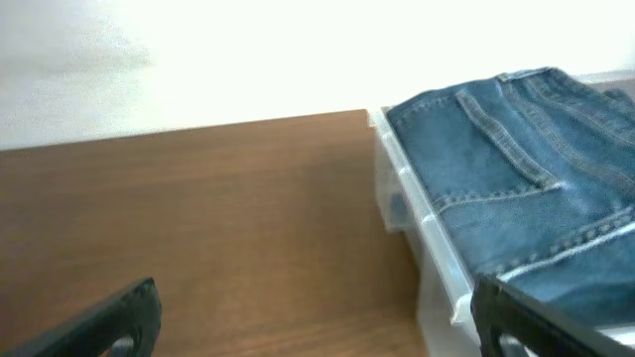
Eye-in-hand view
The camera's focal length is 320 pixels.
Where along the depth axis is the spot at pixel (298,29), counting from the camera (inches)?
19.6
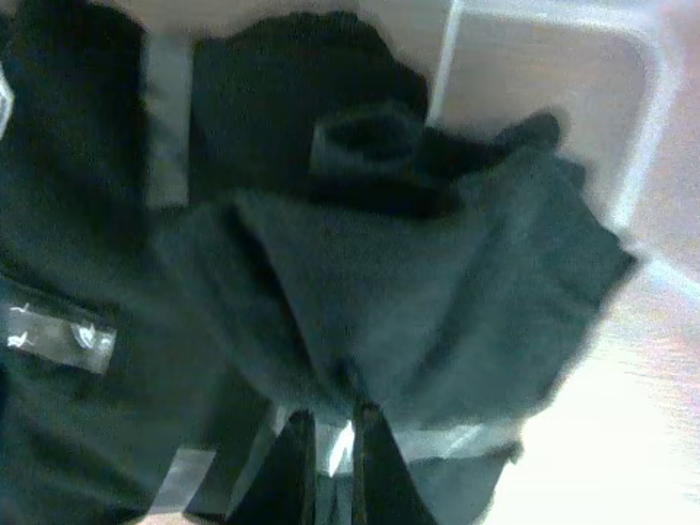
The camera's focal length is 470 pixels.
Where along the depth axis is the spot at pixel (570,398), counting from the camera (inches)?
8.1
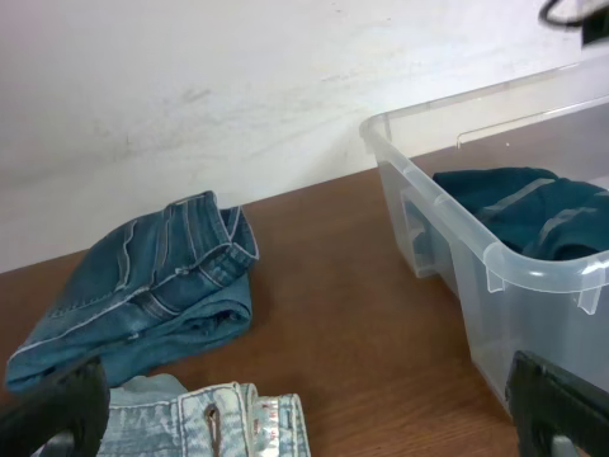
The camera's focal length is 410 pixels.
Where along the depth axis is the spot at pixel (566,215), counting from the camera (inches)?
11.1
